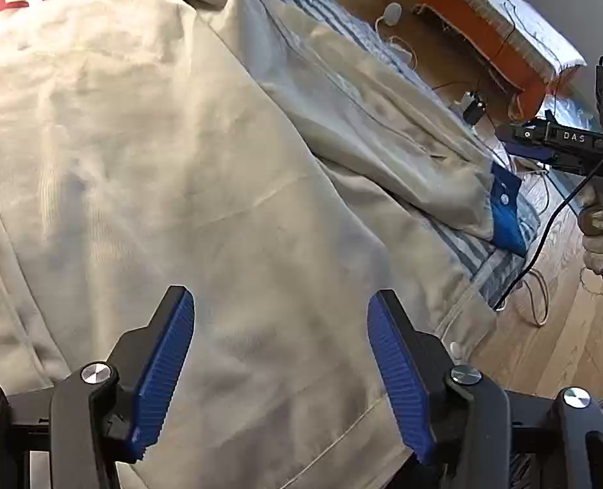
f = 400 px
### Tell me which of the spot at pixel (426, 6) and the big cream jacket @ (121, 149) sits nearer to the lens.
big cream jacket @ (121, 149)

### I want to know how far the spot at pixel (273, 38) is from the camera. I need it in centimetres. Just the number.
35.1

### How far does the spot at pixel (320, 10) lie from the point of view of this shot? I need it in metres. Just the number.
0.456

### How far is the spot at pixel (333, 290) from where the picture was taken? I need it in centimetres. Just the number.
24.9

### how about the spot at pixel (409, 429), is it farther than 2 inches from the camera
yes

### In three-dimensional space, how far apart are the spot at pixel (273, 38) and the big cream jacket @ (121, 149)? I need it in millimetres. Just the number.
202

